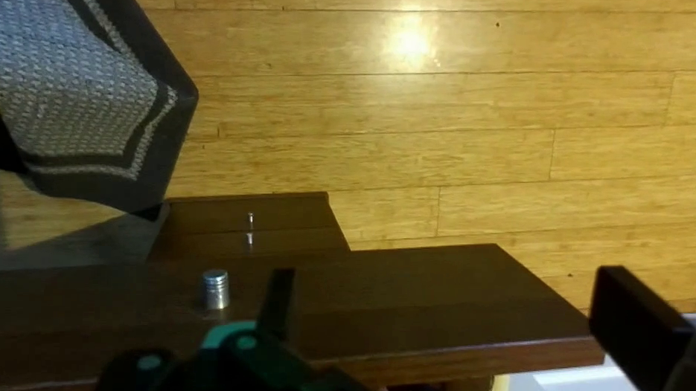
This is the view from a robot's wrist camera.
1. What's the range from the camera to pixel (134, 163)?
1222 millimetres
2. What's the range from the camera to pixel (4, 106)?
945 millimetres
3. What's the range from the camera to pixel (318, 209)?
1190 millimetres
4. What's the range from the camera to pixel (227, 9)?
1173 millimetres
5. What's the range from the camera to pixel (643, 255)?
1524 millimetres
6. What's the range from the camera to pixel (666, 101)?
1402 millimetres
